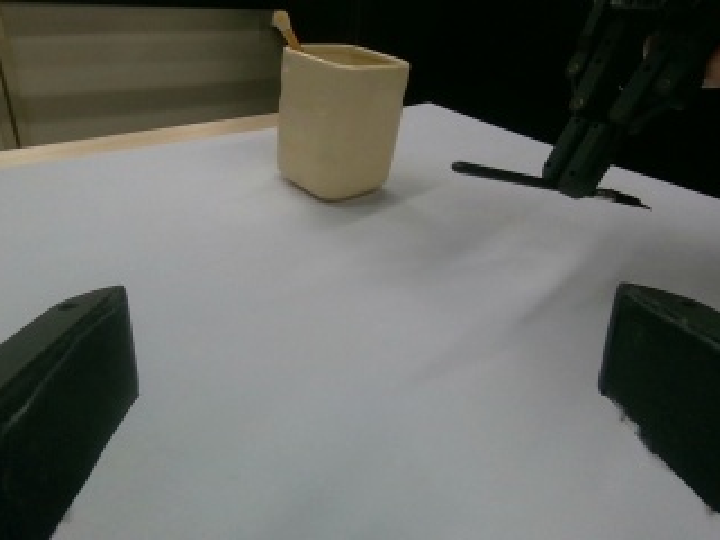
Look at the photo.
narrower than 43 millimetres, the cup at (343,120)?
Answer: nope
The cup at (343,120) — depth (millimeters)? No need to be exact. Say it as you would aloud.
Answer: three hundred sixty-seven millimetres
